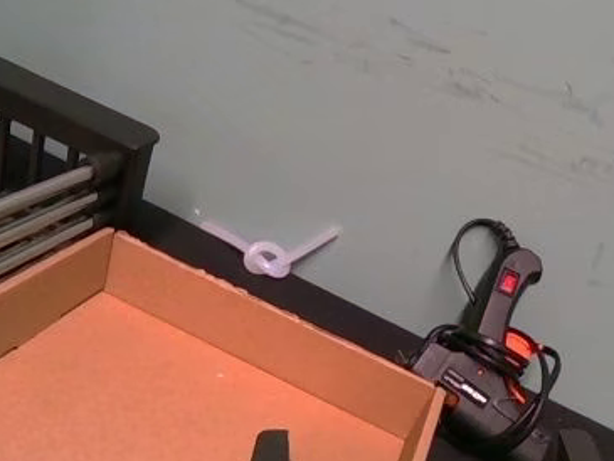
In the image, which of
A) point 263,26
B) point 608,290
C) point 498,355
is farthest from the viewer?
point 263,26

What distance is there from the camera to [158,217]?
47.9 cm

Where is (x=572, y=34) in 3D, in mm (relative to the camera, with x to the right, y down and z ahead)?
(141, -105, 339)

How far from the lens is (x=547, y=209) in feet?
1.221

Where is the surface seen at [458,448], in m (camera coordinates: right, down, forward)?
(0.082, 0.119, 0.350)

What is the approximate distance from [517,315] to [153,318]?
0.216 metres

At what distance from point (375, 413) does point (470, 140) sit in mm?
164

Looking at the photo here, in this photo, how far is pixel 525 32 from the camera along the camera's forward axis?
0.349 metres

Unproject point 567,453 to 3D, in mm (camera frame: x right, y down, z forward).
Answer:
(66, 57, 158)

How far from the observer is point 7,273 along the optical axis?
0.324 m

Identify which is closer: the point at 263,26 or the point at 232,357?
the point at 232,357

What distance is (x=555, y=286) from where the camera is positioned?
385mm

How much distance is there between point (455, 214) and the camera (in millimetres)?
397

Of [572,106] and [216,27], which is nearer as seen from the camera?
[572,106]

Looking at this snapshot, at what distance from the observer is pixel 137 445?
301mm

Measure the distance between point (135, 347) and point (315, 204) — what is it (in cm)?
14.6

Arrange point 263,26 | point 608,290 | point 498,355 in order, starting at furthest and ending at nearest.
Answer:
1. point 263,26
2. point 608,290
3. point 498,355

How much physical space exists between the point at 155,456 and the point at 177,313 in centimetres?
9.4

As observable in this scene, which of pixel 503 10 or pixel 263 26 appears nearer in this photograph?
pixel 503 10

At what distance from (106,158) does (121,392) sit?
4.64 inches

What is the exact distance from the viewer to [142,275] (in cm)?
37.5

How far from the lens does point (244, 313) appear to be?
14.10 inches

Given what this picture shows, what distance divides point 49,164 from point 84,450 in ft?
0.578
